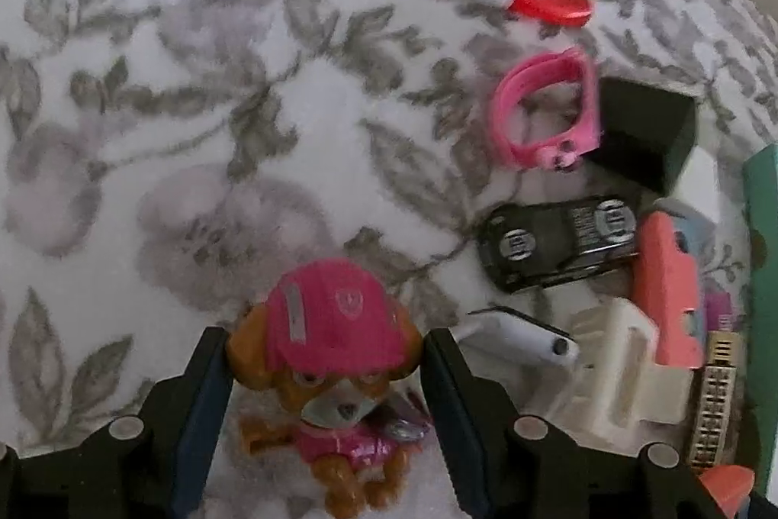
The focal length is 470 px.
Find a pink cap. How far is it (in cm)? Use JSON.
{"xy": [331, 314], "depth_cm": 10.2}
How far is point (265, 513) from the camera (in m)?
0.135
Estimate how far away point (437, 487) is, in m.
0.142
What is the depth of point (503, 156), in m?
0.180
